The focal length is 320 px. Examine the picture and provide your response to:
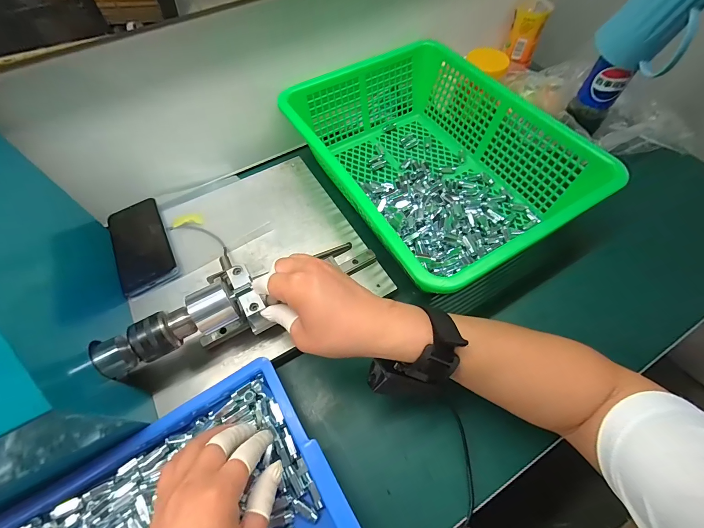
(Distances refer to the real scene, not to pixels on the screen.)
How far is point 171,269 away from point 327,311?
26.2 centimetres

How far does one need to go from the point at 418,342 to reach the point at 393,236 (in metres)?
0.122

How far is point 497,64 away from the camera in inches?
21.43

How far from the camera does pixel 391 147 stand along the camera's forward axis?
0.590 meters

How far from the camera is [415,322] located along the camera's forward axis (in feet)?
0.944

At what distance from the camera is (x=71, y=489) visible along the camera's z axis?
0.317 metres

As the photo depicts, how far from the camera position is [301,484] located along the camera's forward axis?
0.324 metres

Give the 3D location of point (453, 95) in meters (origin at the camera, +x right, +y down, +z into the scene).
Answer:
(0.175, -0.289, 0.555)

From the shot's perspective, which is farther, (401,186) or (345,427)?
(401,186)

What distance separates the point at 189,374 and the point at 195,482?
0.462 ft

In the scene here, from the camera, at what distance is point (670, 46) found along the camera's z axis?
43.0 centimetres

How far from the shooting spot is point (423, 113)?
2.019ft

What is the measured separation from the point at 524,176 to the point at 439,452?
407 mm

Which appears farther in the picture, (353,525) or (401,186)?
(401,186)

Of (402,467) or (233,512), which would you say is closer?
(233,512)

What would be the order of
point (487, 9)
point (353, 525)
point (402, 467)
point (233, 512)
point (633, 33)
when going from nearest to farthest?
1. point (233, 512)
2. point (353, 525)
3. point (402, 467)
4. point (633, 33)
5. point (487, 9)

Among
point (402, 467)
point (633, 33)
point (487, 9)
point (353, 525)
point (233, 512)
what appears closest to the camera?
point (233, 512)

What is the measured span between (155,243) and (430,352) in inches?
15.26

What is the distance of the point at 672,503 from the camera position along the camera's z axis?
211 mm

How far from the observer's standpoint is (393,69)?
55.4cm

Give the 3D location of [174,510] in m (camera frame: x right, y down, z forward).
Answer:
(-0.128, 0.177, 0.232)

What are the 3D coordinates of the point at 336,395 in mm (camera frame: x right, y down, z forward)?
(-18, 153, 376)

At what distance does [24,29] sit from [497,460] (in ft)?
7.247
